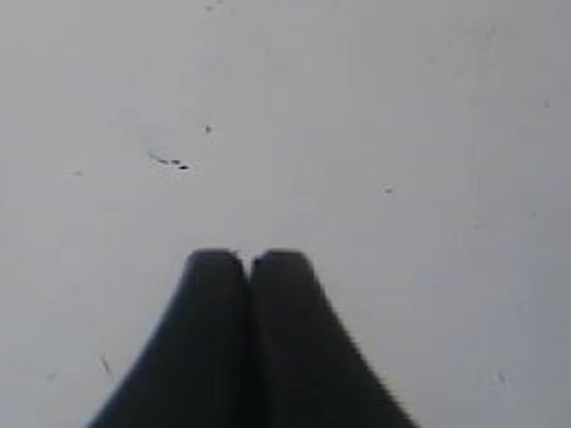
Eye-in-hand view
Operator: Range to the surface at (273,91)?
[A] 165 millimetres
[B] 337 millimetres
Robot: [B]
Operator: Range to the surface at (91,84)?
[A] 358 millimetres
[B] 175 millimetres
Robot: [A]
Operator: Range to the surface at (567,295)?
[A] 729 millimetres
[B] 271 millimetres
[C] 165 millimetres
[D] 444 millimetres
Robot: [B]
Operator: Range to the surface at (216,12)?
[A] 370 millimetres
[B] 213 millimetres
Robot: [A]
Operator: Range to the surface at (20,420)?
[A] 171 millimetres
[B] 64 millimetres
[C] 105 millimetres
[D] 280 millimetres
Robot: [D]
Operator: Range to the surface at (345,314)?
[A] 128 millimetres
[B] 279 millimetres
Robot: [B]
